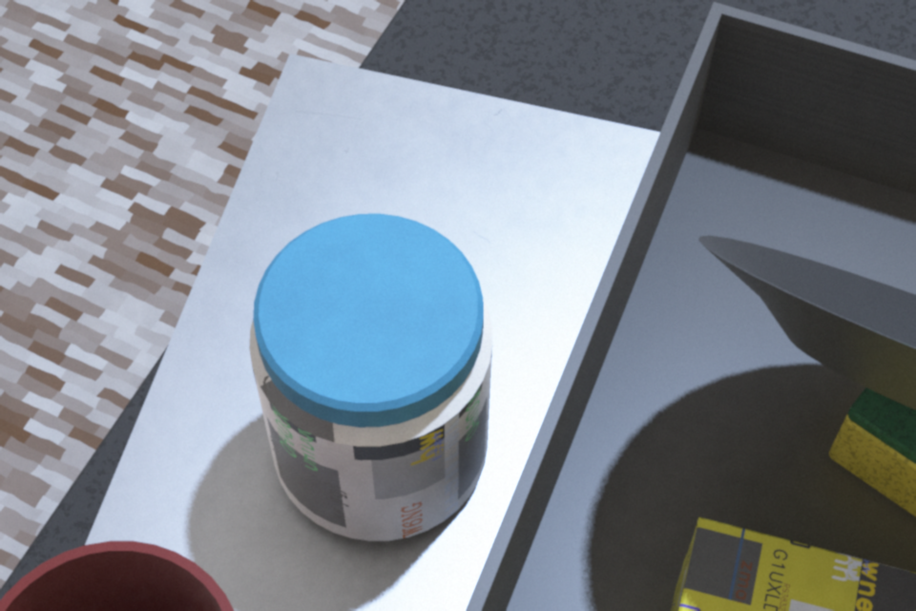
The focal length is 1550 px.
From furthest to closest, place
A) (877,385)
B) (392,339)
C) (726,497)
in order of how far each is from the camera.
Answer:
(726,497) > (392,339) > (877,385)

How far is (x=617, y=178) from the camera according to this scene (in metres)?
0.652

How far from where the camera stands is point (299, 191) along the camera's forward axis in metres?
0.648

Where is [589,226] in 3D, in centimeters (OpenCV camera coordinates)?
(5.4, -3.2, 64.0)

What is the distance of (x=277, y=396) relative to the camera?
1.643 ft

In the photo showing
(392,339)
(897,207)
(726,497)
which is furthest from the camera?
(897,207)

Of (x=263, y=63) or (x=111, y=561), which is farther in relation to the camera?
(x=263, y=63)

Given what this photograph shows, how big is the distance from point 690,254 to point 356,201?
0.457ft

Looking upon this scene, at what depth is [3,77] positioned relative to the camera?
186.7 centimetres

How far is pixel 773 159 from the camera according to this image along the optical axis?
2.144ft

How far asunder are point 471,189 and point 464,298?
0.156 m

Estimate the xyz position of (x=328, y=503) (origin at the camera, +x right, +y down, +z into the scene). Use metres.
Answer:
(-0.045, 0.069, 0.541)

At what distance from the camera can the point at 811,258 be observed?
2.062 ft

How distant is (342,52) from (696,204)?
1.297 metres

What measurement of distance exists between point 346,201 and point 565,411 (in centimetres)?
16.7

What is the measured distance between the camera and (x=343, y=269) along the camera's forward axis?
50.5 cm

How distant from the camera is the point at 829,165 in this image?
25.59 inches

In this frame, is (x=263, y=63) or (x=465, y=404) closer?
(x=465, y=404)

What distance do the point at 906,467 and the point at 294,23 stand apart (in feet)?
4.813

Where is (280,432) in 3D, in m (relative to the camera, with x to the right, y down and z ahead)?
(-0.059, 0.042, 0.518)

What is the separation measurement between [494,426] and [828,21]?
0.254 meters

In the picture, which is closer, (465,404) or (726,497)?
(465,404)

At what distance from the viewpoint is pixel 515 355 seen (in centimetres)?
60.8
